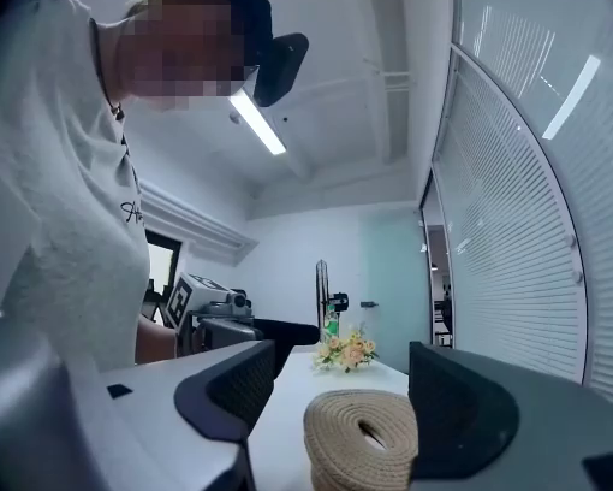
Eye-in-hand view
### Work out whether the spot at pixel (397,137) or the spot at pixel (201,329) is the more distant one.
spot at pixel (397,137)

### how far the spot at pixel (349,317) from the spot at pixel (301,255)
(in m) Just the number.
1.2

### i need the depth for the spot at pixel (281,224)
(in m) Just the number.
3.2

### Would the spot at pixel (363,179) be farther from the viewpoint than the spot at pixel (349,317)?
Yep.

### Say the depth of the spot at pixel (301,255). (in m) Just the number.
2.8

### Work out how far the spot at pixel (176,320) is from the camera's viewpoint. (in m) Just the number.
0.2

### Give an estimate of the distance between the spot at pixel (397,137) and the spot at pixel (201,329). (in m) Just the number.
3.3

